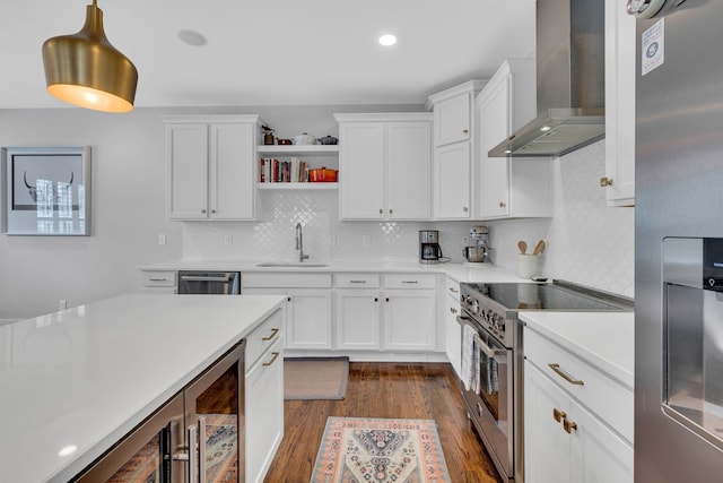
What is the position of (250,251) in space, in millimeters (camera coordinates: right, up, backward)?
(-1249, -114, -4102)

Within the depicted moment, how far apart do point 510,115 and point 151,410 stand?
264 centimetres

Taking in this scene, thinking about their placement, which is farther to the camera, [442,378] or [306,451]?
[442,378]

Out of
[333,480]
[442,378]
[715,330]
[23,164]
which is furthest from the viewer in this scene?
[23,164]

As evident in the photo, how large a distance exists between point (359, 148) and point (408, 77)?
787 mm

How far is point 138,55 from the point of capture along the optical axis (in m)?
3.00

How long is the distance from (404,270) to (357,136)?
1.42 m

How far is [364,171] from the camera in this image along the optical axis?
3.64 metres

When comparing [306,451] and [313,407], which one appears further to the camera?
[313,407]

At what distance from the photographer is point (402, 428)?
2.28 m

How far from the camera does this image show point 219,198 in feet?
12.2

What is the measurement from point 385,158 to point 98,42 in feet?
8.60

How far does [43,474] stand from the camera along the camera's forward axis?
1.61 ft

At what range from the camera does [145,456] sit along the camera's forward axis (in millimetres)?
757

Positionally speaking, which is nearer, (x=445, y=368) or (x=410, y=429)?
(x=410, y=429)

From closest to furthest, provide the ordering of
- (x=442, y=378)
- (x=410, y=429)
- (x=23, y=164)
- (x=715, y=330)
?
(x=715, y=330) < (x=410, y=429) < (x=442, y=378) < (x=23, y=164)

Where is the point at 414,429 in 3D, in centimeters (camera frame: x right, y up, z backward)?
(33, -116, -227)

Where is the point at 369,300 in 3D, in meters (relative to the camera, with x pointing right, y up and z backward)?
(0.08, -0.54, -3.36)

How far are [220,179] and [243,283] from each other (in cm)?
113

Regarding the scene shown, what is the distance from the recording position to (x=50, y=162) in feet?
13.6

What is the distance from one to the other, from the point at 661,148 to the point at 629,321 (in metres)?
0.98

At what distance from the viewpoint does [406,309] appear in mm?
3348

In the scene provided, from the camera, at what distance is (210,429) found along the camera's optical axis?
106 centimetres
